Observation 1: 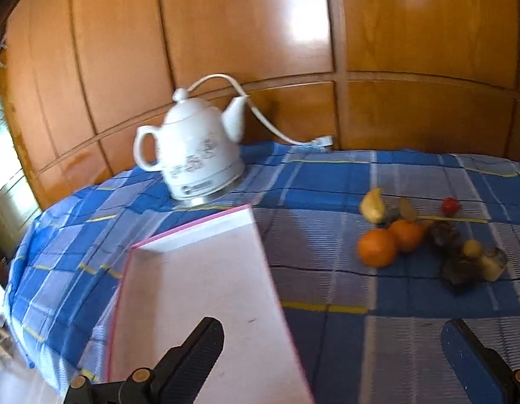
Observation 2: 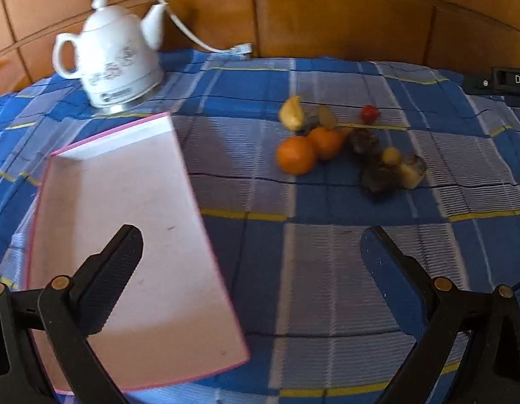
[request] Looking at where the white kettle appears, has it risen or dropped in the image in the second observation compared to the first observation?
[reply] risen
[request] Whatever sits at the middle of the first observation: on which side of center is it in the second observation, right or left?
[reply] left
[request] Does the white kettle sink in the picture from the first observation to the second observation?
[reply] no
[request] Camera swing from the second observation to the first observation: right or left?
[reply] left
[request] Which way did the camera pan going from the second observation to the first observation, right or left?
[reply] left
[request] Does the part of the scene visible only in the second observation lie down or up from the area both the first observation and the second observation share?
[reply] down
